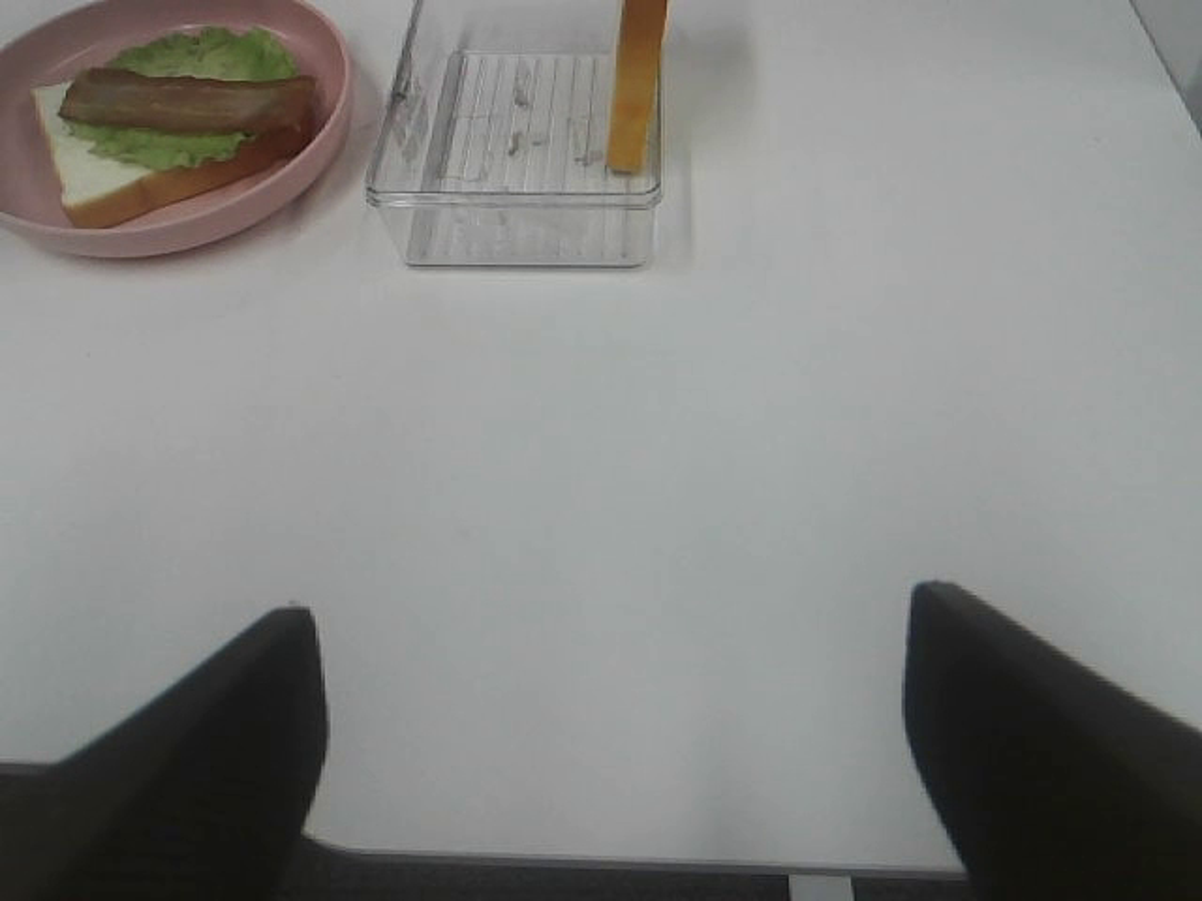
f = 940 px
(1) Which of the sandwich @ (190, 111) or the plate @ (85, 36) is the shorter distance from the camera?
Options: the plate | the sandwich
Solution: the sandwich
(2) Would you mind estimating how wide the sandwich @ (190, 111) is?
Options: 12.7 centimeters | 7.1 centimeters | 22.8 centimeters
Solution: 12.7 centimeters
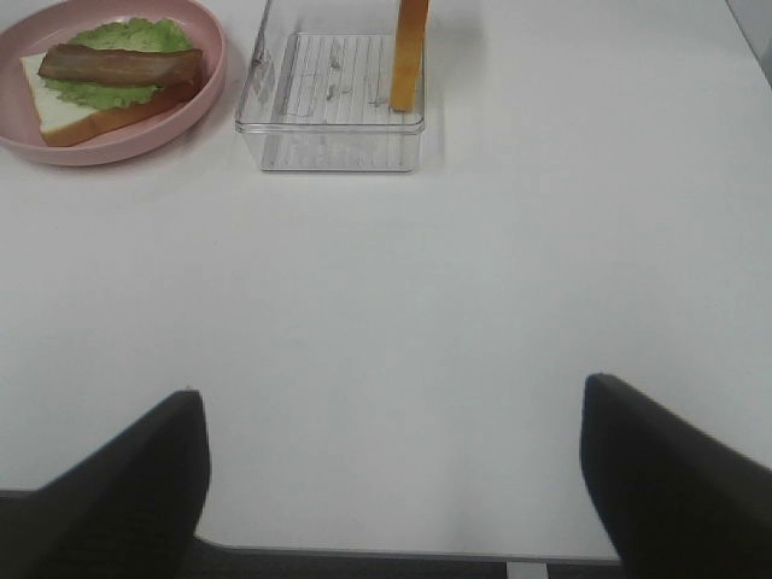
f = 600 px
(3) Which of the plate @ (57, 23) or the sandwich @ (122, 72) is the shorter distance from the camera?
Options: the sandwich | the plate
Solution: the sandwich
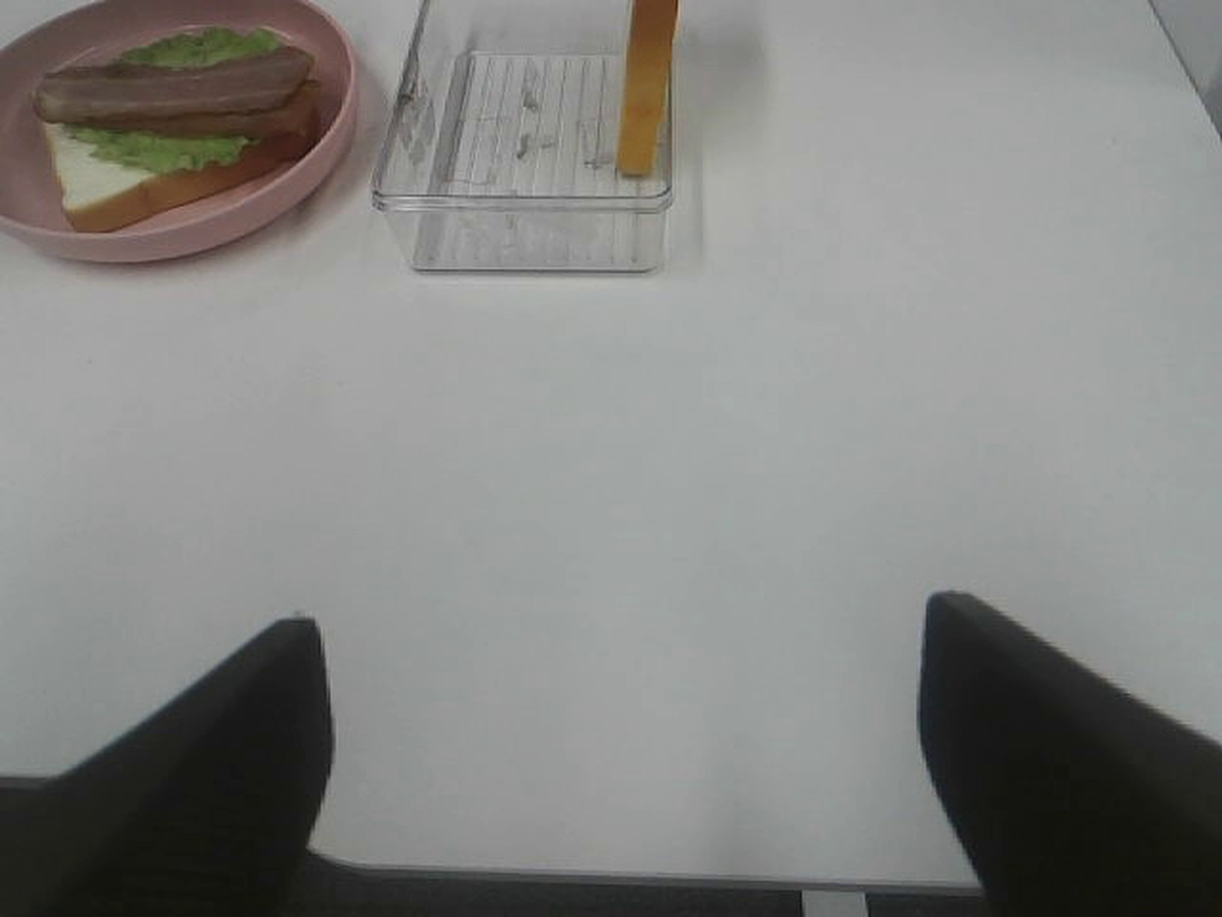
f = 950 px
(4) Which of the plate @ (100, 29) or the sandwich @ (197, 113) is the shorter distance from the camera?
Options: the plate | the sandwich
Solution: the sandwich
